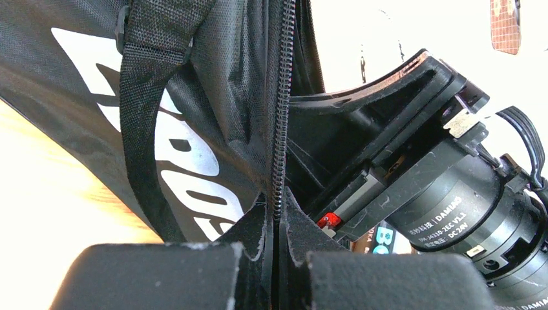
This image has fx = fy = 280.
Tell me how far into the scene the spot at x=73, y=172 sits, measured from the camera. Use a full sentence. The distance from the camera to the spot at x=73, y=172 comes out to 19 cm.
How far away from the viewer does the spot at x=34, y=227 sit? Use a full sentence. The range from the camera to the spot at x=34, y=227 is 17 cm.
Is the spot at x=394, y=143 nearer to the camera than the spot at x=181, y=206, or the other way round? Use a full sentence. Of the spot at x=181, y=206 and the spot at x=394, y=143, nearest the camera position is the spot at x=394, y=143.
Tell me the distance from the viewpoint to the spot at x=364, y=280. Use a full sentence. The distance between the lens and the spot at x=364, y=280 is 3 cm.
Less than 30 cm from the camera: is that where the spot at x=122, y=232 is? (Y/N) Y.
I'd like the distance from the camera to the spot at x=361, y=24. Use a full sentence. The camera sees the spot at x=361, y=24 at a depth of 47 cm.
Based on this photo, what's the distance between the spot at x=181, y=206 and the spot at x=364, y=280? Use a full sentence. The distance of the spot at x=181, y=206 from the spot at x=364, y=280 is about 21 cm.
